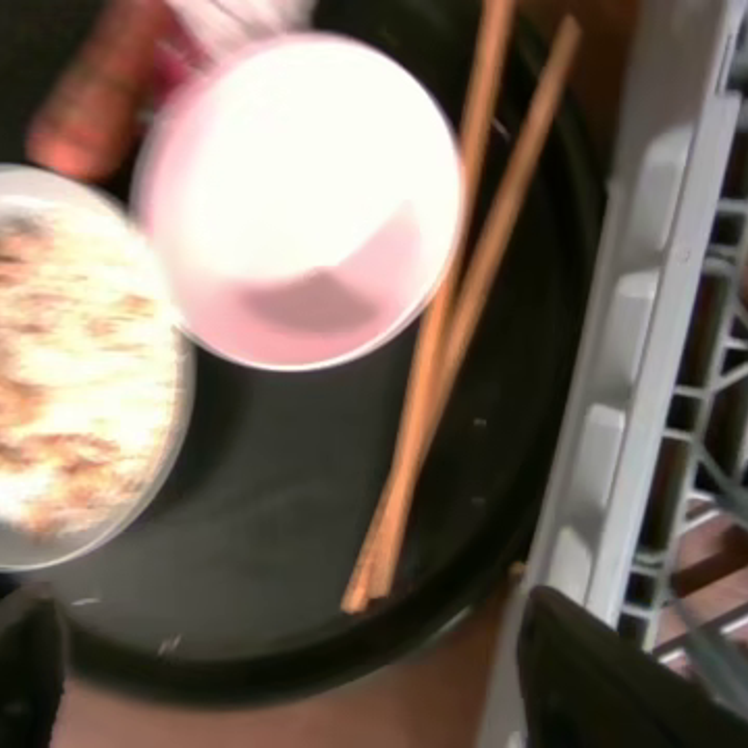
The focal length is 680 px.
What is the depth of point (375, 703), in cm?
29.4
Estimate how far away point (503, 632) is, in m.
0.276
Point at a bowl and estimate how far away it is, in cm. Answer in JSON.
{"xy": [298, 177], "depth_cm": 29.2}
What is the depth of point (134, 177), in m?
0.318
